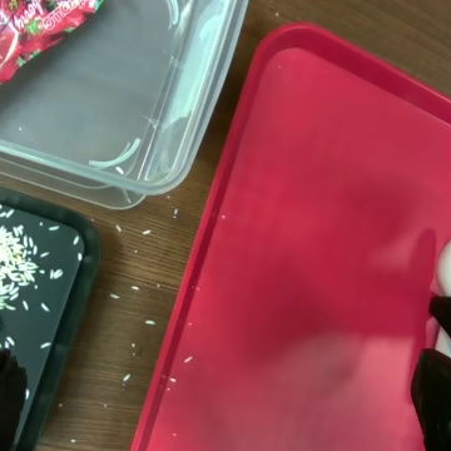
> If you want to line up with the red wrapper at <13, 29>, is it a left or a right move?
In this image, the red wrapper at <13, 29> sits on the gripper's left.
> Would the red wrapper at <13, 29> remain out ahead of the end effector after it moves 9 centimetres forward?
Yes.
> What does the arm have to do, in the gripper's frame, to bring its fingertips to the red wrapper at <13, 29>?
The TCP reaches the red wrapper at <13, 29> after a tool-frame translation of 12.7 centimetres left, 7.2 centimetres up and 20.6 centimetres forward.
